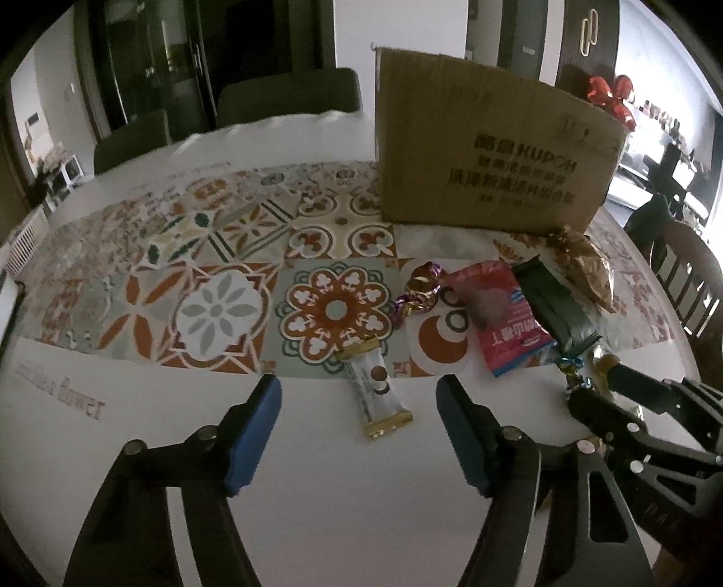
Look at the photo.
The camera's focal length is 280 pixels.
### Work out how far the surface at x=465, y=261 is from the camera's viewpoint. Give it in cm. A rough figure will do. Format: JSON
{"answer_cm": 21}

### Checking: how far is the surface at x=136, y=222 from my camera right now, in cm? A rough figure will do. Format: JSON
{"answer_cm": 28}

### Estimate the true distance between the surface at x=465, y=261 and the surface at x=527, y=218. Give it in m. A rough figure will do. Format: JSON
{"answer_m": 0.09}

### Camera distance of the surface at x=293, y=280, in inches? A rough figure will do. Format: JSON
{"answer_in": 8}

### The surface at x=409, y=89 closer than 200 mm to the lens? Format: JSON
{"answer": true}

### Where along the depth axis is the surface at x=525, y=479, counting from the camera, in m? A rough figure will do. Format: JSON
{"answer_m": 0.05}

